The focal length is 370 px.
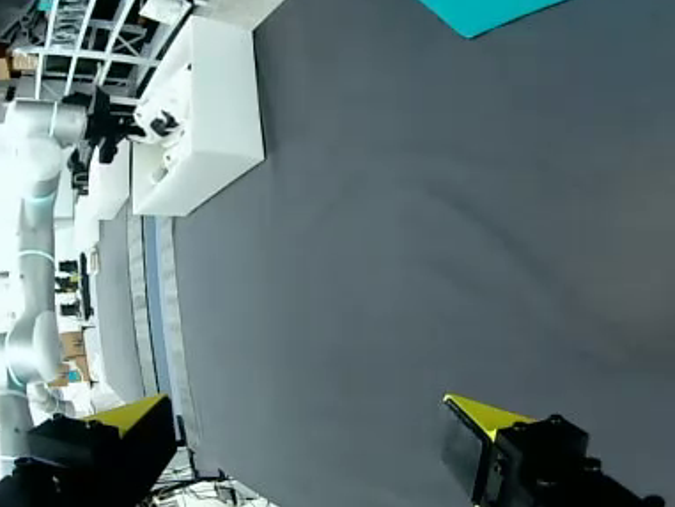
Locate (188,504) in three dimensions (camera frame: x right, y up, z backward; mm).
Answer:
(-1636, -2845, -3267)

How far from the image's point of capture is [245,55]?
2.093 feet

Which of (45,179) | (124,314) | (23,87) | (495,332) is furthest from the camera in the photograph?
(23,87)

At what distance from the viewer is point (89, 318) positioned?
3272mm

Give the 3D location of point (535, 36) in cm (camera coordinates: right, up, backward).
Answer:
(20.7, 22.2, -29.5)

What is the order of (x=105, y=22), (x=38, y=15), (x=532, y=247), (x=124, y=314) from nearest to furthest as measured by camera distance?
(x=532, y=247) → (x=124, y=314) → (x=38, y=15) → (x=105, y=22)

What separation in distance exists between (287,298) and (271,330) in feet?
0.251

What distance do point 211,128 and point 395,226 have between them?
342 millimetres

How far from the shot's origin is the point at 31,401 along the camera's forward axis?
103.1 centimetres

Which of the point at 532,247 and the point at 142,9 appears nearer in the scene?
the point at 532,247

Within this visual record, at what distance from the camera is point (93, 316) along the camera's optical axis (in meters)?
3.331

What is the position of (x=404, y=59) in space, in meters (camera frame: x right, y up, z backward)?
(0.087, 0.242, -0.416)

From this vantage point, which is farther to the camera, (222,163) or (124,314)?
(124,314)

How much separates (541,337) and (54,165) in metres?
0.881

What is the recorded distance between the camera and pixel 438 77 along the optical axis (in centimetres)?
38.4

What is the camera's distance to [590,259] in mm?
278

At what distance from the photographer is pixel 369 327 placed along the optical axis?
467mm

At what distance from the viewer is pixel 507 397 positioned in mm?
332

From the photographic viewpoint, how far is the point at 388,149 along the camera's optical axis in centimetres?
44.0

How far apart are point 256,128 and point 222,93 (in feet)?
0.291

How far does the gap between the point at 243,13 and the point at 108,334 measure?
235.4cm

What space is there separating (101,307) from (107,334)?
0.221 meters

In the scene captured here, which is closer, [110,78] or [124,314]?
[124,314]
